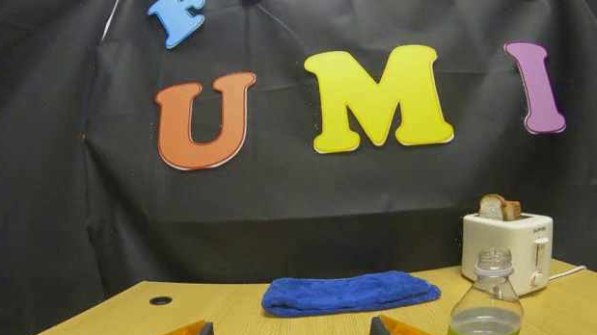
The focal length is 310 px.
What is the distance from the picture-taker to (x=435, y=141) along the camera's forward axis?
0.698 m

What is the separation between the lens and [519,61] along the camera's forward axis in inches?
24.69

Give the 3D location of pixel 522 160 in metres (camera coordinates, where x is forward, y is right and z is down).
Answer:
(0.630, 0.564, -0.038)

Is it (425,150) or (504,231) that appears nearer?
(504,231)

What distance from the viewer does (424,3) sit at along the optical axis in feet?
2.435

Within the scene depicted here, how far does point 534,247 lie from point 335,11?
85.6 cm

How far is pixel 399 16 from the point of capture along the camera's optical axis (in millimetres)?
759

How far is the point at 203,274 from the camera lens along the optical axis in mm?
771

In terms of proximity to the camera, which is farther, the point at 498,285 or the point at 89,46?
the point at 89,46

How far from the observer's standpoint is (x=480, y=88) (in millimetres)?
674

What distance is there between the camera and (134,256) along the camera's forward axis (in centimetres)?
81.8

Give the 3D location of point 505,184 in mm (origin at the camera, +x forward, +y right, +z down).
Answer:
(642, 516, 33)

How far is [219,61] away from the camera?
2.901ft

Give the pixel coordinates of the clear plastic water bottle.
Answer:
(487, 318)

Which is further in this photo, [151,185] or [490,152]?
[151,185]

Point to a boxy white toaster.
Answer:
[508,249]

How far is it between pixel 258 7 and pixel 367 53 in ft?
1.360

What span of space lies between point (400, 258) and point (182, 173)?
63.5 centimetres

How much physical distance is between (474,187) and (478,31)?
19.83 inches
